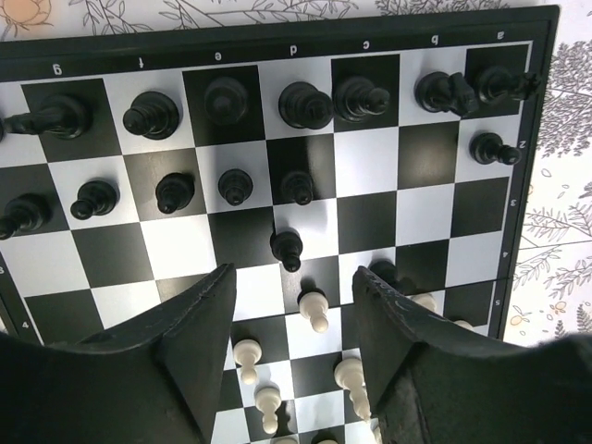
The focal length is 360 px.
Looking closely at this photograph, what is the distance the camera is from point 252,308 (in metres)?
0.196

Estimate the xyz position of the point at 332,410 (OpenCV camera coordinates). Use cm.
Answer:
(2.3, 12.0, 23.3)

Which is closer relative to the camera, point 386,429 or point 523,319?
point 386,429

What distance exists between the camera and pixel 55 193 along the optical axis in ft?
0.523

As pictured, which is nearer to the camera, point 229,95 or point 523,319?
point 229,95

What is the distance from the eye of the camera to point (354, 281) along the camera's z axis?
0.142m

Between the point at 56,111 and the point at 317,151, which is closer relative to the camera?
the point at 56,111

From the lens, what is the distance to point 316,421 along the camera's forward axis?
235 mm

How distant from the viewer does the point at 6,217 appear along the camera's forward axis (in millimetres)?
146

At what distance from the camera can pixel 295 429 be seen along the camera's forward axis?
0.771 feet

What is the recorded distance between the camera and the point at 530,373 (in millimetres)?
41

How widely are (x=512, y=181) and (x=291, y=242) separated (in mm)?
123

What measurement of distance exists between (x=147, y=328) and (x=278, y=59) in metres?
0.121

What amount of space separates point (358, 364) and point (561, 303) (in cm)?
15.6

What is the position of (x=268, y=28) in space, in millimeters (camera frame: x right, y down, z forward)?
(-12, -82, 149)

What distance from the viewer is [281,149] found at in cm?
16.6

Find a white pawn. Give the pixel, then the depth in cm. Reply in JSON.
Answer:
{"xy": [314, 308], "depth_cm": 19.1}

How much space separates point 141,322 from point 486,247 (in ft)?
0.615
